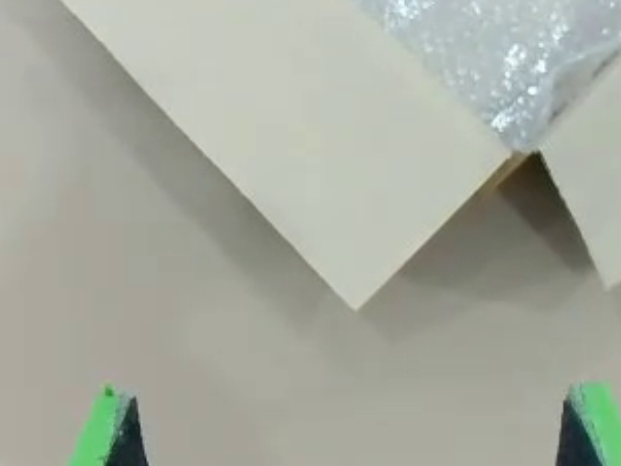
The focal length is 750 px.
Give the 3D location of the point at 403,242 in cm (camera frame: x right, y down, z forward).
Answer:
(5.1, 0.5, 41.0)

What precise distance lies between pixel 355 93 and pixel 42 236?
0.233 metres

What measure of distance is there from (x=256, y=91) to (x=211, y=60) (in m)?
0.036

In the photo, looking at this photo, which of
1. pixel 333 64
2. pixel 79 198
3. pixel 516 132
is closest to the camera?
pixel 333 64

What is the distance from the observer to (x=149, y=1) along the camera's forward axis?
0.444m

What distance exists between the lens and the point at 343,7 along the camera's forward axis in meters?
0.397

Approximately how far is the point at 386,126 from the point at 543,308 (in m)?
0.167

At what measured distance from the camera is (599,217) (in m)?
0.405

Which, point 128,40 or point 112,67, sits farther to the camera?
point 112,67

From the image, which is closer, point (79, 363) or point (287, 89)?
point (287, 89)

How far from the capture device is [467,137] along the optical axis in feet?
1.261

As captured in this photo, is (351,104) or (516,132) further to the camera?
(516,132)

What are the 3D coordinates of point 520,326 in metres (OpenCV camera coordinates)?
(0.135, 0.061, 0.466)

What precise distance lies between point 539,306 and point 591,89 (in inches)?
6.11

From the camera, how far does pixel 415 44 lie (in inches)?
18.96

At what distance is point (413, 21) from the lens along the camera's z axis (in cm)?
48.5

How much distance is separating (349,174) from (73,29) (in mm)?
241

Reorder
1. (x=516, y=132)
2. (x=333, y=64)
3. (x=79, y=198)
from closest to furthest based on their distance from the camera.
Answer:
(x=333, y=64) → (x=516, y=132) → (x=79, y=198)

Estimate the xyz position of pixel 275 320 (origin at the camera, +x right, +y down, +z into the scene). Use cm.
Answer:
(-2.2, 5.5, 47.0)

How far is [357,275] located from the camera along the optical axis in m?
0.425

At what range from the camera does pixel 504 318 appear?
467 millimetres

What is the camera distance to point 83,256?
0.479 meters

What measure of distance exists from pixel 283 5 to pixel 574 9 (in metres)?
0.215
